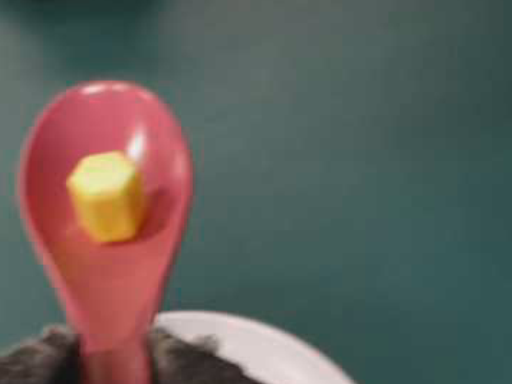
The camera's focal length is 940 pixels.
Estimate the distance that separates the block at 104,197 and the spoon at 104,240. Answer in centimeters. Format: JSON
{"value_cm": 1.2}
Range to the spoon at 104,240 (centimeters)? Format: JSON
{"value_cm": 19.7}
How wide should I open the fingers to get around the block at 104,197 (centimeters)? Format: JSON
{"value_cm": 1.4}
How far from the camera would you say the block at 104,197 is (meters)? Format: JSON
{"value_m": 0.188}
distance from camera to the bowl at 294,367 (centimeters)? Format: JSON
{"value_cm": 35.9}
